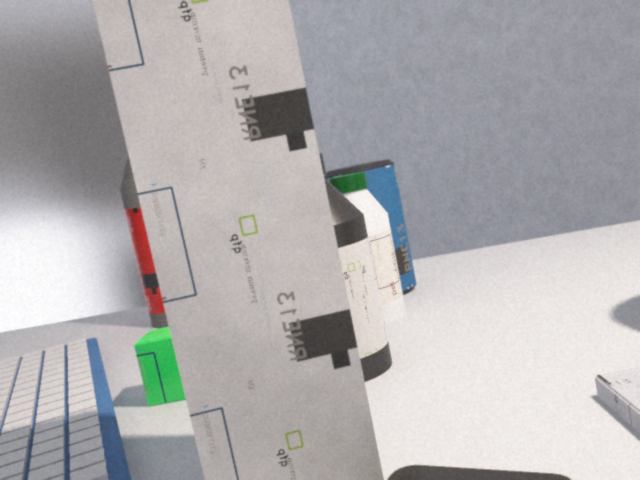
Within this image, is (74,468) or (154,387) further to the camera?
(154,387)

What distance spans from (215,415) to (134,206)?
1.455ft

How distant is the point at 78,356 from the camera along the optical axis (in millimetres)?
555

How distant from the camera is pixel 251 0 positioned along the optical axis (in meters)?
0.25

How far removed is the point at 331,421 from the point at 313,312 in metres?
0.04

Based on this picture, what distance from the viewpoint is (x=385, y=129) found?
4.45 m

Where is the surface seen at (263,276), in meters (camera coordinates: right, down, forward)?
(-0.021, 0.014, 0.256)

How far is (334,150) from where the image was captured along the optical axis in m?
4.80

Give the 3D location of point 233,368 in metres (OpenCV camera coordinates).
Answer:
(-0.033, 0.049, 0.258)

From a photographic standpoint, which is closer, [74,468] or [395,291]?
[74,468]

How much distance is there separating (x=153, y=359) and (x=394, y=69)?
405.8 centimetres

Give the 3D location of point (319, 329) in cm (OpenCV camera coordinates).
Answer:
(0.0, 3.4, 26.1)

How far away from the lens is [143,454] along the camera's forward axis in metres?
0.37

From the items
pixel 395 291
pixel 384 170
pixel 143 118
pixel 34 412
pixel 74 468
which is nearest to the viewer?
pixel 143 118

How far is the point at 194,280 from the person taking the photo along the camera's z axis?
0.25 m

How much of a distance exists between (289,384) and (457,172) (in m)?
4.00

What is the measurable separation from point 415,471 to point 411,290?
35.7cm

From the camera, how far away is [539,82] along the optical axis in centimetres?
365.7

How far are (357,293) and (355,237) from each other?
3.3 cm

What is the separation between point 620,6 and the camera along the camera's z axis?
3292 mm

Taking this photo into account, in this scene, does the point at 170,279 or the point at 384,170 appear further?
the point at 384,170

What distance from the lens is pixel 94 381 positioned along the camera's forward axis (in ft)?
1.58

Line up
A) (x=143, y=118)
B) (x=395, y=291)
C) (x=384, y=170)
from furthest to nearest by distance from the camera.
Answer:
(x=384, y=170) > (x=395, y=291) > (x=143, y=118)
